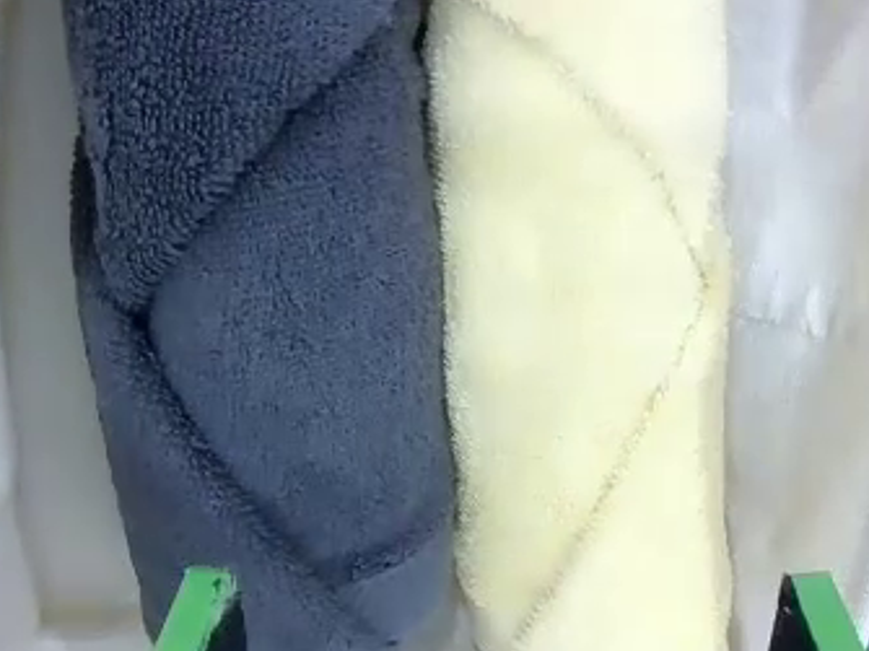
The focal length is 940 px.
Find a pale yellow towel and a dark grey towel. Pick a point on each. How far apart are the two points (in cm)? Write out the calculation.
Pale yellow towel: at (587, 296), depth ≈ 21.8 cm
Dark grey towel: at (250, 224), depth ≈ 17.4 cm
Gap across the image ≈ 6.8 cm
Depth gap = 21.8 - 17.4 = 4.4 cm
Straight-line distance = √(gap across the image² + depth gap²) = √(6.8² + 4.4²) = 8.1 cm
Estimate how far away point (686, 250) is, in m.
0.22
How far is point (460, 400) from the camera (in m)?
0.23
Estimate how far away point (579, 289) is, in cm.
21.7
